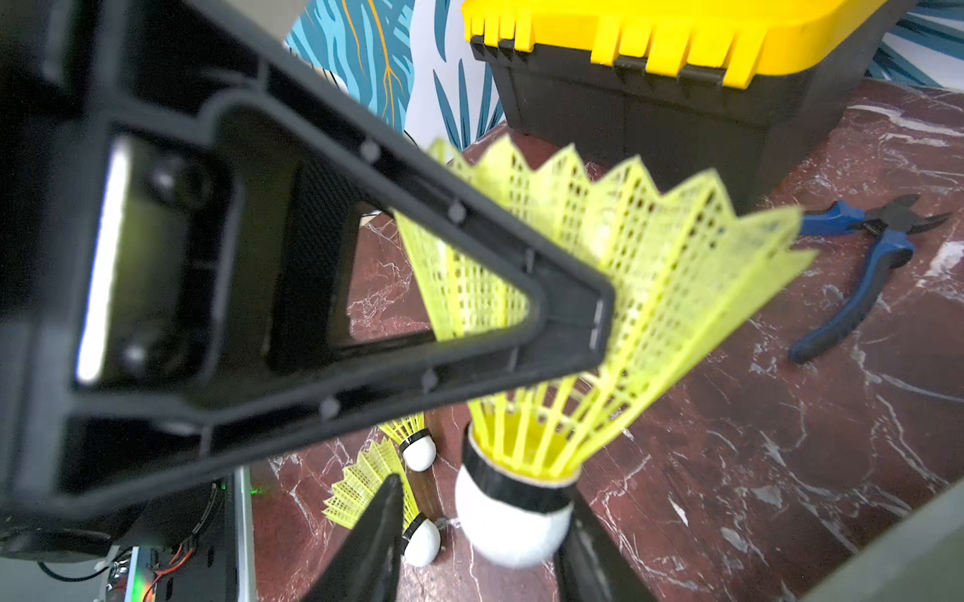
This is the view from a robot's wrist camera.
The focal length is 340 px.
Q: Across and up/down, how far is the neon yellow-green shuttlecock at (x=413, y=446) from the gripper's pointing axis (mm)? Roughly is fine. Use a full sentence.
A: Aligning the claw with the neon yellow-green shuttlecock at (x=413, y=446) in the gripper frame takes 49 millimetres left and 128 millimetres down.
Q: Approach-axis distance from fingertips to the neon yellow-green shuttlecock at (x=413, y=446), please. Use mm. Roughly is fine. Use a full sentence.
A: Moving straight along its axis, the tool tip reaches the level of the neon yellow-green shuttlecock at (x=413, y=446) after 126 millimetres.
